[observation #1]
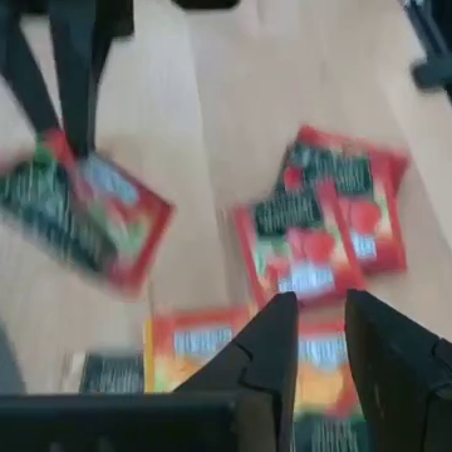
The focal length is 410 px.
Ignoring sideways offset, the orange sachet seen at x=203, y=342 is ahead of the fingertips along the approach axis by 0.096 m.
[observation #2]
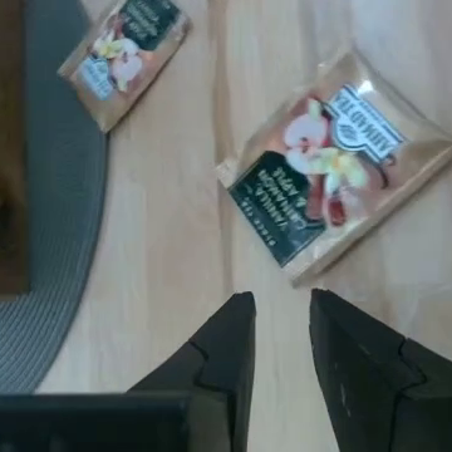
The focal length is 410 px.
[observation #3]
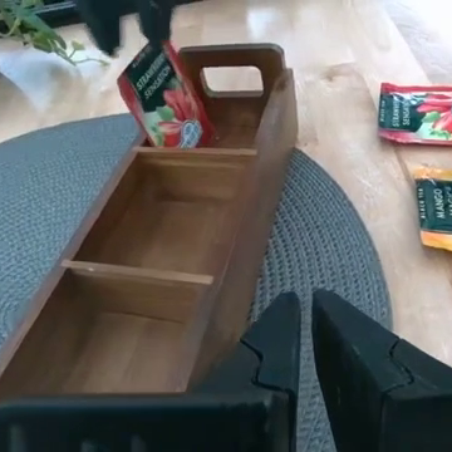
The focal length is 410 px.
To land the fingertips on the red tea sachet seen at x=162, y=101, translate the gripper 0.068 m to the left, 0.046 m up and 0.147 m forward.
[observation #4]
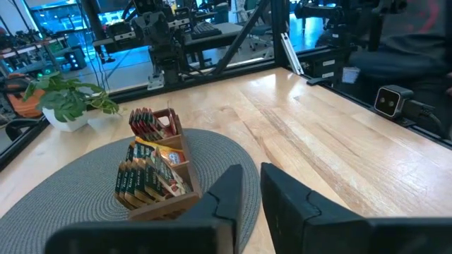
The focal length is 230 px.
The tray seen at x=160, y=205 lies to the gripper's left.
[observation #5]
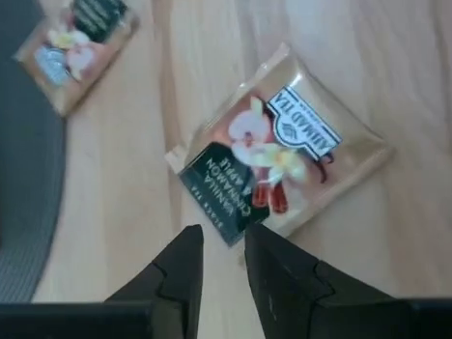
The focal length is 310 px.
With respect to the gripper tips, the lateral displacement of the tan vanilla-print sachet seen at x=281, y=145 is 0.027 m to the right.
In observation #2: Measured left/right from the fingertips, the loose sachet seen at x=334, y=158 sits 0.025 m to the right.
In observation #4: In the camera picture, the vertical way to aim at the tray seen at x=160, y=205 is down.
